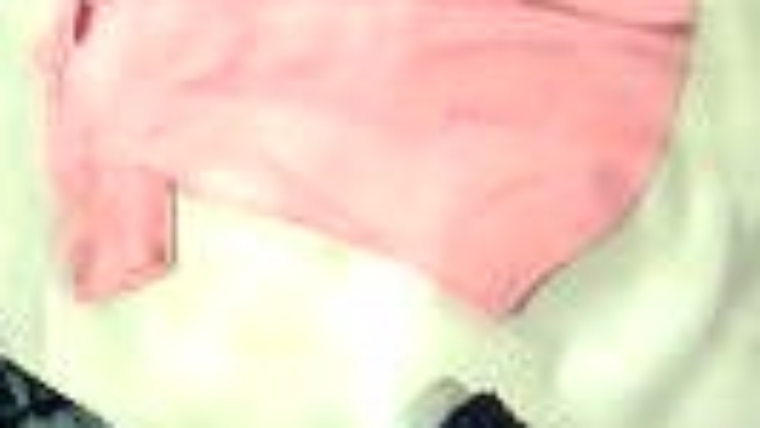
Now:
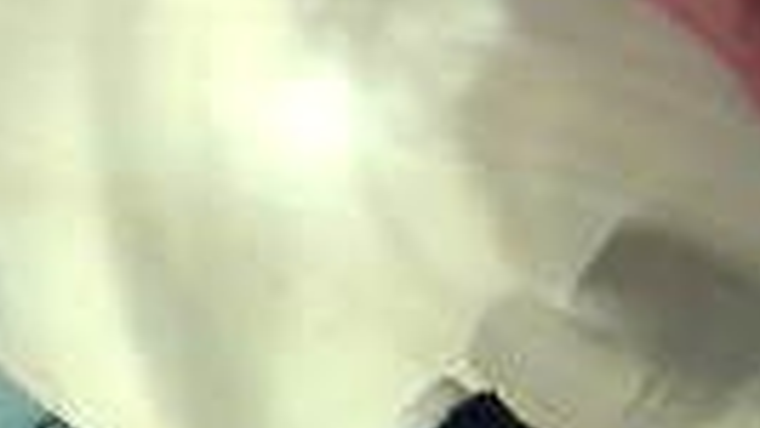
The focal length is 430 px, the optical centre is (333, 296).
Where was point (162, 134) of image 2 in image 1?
[315, 321]
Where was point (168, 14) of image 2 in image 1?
[322, 284]
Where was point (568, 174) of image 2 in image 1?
[436, 333]
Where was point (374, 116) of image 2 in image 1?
[385, 320]
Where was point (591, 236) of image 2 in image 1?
[445, 348]
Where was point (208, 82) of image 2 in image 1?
[335, 307]
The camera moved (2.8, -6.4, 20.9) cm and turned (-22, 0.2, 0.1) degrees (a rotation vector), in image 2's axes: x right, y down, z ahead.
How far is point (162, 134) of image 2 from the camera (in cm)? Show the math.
Same point in image 1: (315, 321)
Lens distortion: too large to triangulate
Depth ≈ 10.0 cm
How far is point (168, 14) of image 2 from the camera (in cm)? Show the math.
Same point in image 1: (322, 284)
Lens distortion: too large to triangulate
Depth ≈ 8.4 cm
